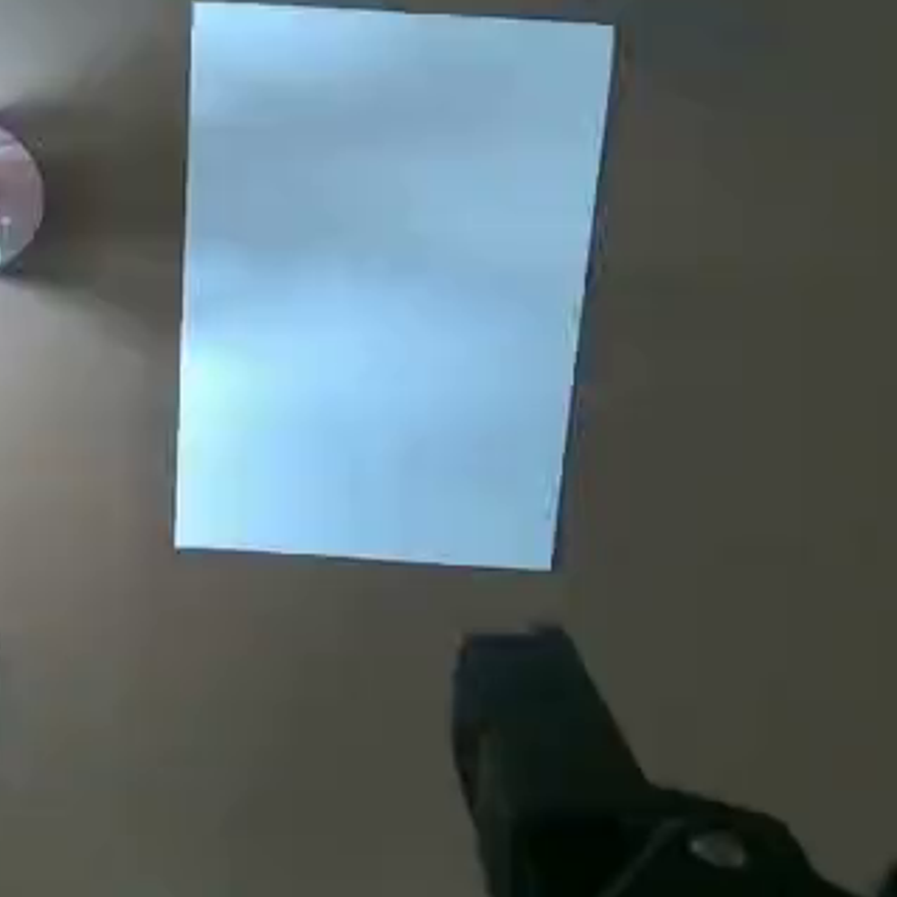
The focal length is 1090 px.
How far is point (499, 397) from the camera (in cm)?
58.8
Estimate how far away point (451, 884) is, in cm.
65.7
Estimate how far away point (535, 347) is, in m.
0.582
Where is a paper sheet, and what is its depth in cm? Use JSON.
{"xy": [389, 167], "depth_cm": 56.2}
